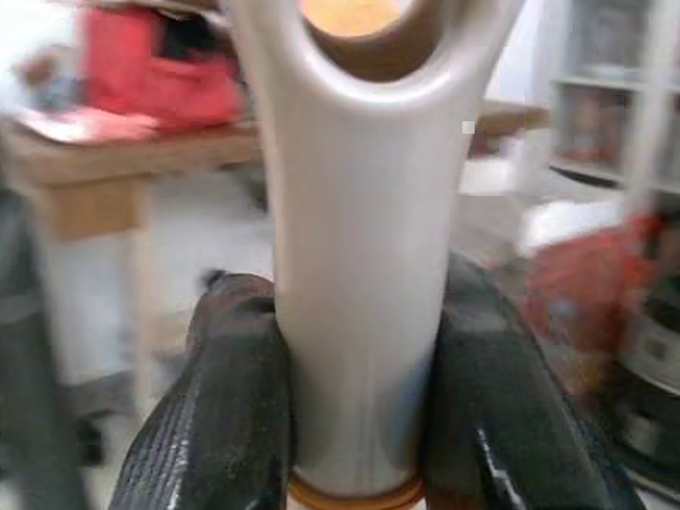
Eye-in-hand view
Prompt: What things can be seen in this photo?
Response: A pale plastic handle between two black gripper fingers, a wooden table with red items on it, and white shelves in the blurry background.

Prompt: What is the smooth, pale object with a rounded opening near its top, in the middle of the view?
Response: It is a plastic handle with a hanging hole.

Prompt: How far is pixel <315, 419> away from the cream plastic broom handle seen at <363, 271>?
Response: My estimate is 2.4 centimeters.

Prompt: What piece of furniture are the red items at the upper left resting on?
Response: A wooden table

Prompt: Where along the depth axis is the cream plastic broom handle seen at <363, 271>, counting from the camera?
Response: 6.9 centimeters or so.

